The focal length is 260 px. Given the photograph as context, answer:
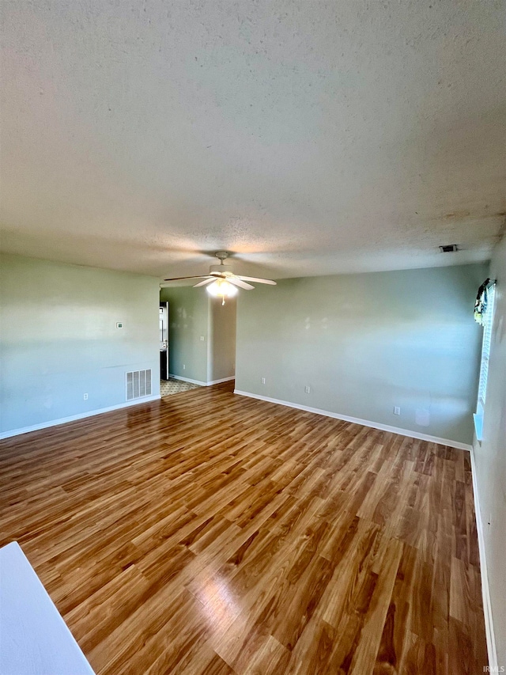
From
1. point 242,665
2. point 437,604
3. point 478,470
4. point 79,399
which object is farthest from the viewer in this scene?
point 79,399

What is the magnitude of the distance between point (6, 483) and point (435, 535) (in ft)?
13.6

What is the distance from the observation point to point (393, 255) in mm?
3162

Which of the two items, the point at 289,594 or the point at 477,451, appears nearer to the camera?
the point at 289,594

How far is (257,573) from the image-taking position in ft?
5.98

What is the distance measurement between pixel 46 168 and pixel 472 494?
4.53 m

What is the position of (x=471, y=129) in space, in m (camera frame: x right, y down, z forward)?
(0.89, -0.85, 1.07)

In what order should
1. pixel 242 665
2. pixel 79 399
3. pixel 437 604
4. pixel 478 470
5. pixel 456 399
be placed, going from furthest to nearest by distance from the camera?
pixel 79 399 → pixel 456 399 → pixel 478 470 → pixel 437 604 → pixel 242 665

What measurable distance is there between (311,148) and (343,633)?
2588 millimetres

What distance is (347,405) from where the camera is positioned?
4.68m

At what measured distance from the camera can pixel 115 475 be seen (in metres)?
2.89

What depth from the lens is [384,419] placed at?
4312 mm

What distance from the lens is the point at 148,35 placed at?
0.73 m

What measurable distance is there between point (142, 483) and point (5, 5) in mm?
3225

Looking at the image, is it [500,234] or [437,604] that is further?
[500,234]

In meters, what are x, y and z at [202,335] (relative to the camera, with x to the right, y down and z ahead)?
(-1.30, -0.06, 6.74)

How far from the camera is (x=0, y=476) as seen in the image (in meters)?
2.82

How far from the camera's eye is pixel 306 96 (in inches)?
36.6

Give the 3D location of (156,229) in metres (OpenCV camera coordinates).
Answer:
(-0.87, -0.97, 2.34)

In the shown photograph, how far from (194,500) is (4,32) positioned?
3023 millimetres

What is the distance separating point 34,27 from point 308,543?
3.03 metres

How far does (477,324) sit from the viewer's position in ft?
11.6
